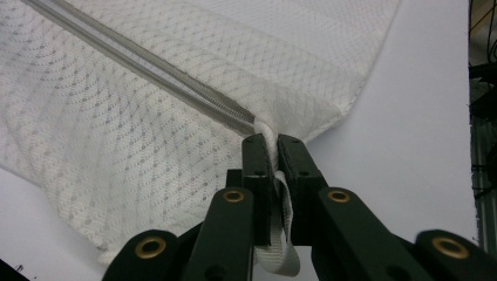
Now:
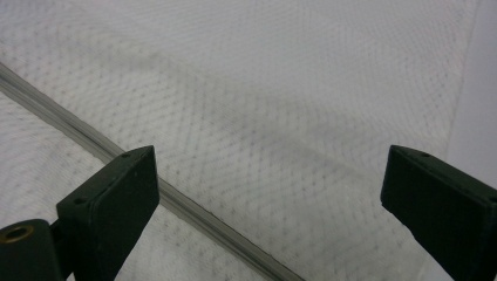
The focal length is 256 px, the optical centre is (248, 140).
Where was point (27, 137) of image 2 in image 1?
out of view
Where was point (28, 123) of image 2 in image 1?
out of view
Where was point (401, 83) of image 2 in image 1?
[329, 41]
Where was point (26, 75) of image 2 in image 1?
out of view
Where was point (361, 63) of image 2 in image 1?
[295, 26]
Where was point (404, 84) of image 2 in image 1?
[332, 42]
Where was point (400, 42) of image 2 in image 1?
[332, 11]
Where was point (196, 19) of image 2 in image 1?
out of view
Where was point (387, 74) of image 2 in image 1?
[317, 34]
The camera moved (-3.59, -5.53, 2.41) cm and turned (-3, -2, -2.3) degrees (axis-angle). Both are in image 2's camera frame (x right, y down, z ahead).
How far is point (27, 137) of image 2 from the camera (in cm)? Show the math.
Same point in image 1: out of view, so can't triangulate
Depth by eye ≈ 14.0 cm
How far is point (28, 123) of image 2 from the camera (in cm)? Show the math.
Same point in image 1: out of view, so can't triangulate
Depth by eye ≈ 14.4 cm
